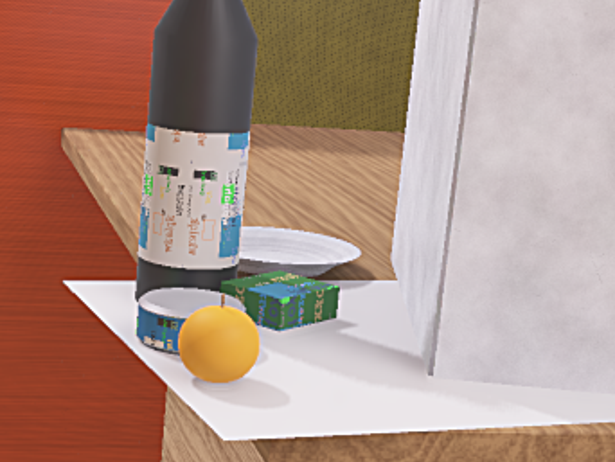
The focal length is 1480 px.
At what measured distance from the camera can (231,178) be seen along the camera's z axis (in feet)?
4.085

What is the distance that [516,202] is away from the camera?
111.4 centimetres

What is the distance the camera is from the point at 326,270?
56.98 inches

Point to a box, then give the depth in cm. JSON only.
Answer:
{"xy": [285, 299], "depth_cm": 122.4}

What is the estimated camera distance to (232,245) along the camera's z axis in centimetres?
126.5

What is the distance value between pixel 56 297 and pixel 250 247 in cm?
89.7

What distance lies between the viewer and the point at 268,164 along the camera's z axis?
2116 millimetres

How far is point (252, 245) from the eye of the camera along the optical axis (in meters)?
1.520

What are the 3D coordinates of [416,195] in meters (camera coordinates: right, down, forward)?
(0.099, -0.033, 1.362)

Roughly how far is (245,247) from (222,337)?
1.550 feet

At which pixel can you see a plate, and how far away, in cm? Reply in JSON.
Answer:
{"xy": [292, 250], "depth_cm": 152.1}

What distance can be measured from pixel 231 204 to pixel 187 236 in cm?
4.6

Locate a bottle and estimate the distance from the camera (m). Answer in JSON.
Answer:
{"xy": [198, 132], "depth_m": 1.224}

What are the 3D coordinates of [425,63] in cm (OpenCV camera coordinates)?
(11.0, -15.6, 139.5)

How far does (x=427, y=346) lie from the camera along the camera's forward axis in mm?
1170

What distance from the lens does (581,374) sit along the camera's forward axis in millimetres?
1141
